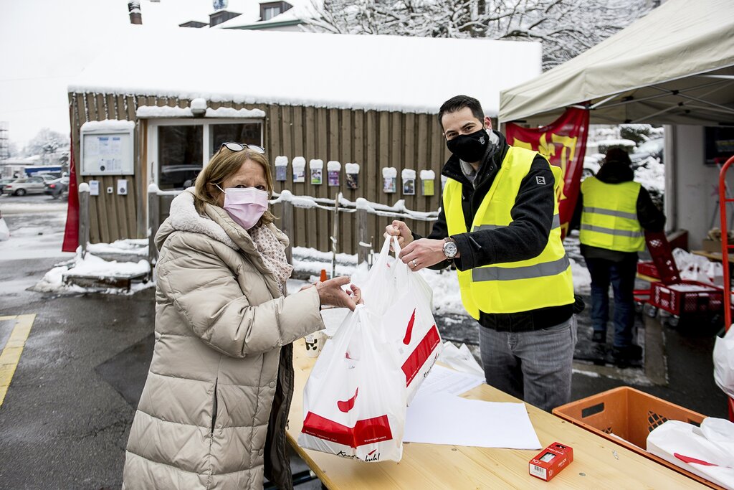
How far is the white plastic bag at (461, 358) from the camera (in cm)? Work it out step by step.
Edge pixels: (437, 358), (484, 374)
Actual span ~ 24.6 cm
Span in the image = sqrt((484 - 437)**2 + (374 - 358)**2) = 50 px
Focal length ~ 510 px
Depth = focal length * actual span / span in the image = 510 * 24.6 / 50 = 250.9 cm
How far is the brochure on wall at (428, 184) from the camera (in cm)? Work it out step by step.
Edge pixels: (427, 169), (427, 196)
Actual span ~ 41.6 cm
Span in the image = 196 - 169 = 27 px
Depth = focal length * actual span / span in the image = 510 * 41.6 / 27 = 785.8 cm
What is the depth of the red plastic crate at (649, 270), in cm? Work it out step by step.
Edge pixels: (637, 270), (657, 270)
Actual span ~ 25.0 cm
Span in the image = 657 - 637 = 20 px
Depth = focal length * actual span / span in the image = 510 * 25.0 / 20 = 637.5 cm
